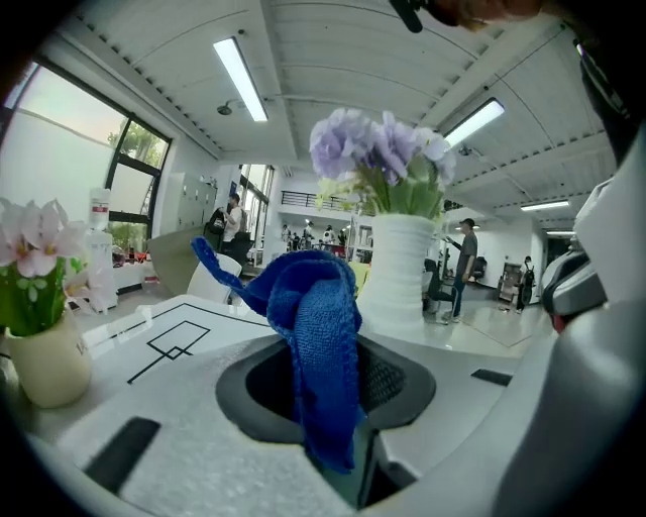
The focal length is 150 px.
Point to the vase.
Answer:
(401, 272)

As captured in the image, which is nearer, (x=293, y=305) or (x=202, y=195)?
(x=293, y=305)

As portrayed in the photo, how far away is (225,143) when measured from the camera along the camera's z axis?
252.4cm

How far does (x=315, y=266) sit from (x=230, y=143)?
13.151ft

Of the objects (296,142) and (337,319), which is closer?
(337,319)

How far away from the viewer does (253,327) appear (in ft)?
0.906

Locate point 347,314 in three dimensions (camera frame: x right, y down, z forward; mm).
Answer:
(12, 27, 69)

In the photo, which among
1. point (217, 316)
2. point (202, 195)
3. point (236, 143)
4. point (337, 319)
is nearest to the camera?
point (337, 319)

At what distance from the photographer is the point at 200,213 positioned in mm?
2262

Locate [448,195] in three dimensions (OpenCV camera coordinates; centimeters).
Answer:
(311.5, -153.0, 301.8)

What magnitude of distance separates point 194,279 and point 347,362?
3.154ft

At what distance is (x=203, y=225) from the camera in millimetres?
2394

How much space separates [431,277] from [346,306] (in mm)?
2482

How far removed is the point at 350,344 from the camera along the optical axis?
0.065 meters

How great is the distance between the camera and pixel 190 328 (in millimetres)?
217

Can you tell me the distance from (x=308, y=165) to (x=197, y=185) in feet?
7.164

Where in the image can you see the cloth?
[317, 302]

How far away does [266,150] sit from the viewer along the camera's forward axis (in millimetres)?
2859

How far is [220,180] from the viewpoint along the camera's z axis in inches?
124.60
